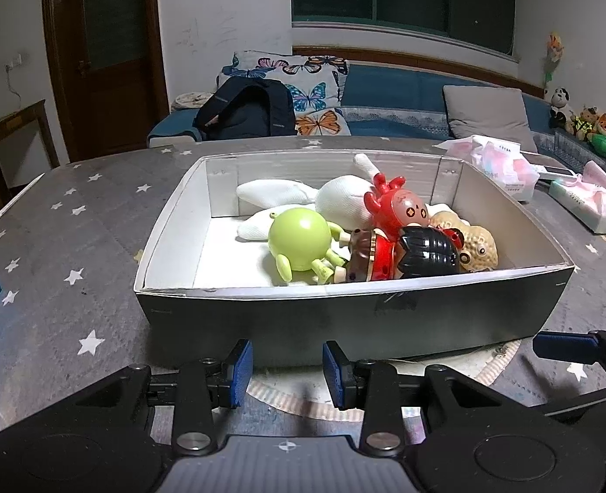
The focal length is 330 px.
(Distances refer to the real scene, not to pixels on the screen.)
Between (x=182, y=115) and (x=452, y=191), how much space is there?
4.108 ft

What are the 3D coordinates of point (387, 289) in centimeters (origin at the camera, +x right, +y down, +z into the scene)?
(4.1, 2.0, 15.3)

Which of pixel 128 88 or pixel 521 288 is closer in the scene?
pixel 521 288

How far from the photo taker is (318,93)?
1.49 meters

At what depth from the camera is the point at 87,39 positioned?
1.58 metres

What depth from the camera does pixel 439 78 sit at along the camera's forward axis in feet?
5.53

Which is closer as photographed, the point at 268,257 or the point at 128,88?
the point at 268,257

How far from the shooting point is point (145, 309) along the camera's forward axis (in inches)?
6.04

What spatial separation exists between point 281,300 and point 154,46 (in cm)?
208.5

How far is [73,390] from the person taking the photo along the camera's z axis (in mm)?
166

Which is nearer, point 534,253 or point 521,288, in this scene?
point 521,288

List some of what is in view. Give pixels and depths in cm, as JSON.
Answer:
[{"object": "table", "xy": [68, 241], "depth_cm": 30.8}, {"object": "white plush", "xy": [330, 200], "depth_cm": 28.7}, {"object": "green toy", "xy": [299, 239], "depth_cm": 23.7}, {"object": "container", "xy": [352, 316], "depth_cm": 16.1}]

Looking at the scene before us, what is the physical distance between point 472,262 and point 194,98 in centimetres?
150.2

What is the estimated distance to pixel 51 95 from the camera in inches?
62.17

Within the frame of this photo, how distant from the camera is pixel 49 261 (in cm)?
28.1

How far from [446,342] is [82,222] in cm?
41.3

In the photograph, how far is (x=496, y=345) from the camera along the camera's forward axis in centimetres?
20.4

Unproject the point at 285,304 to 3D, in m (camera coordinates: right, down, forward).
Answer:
(-0.008, 0.027, 0.151)
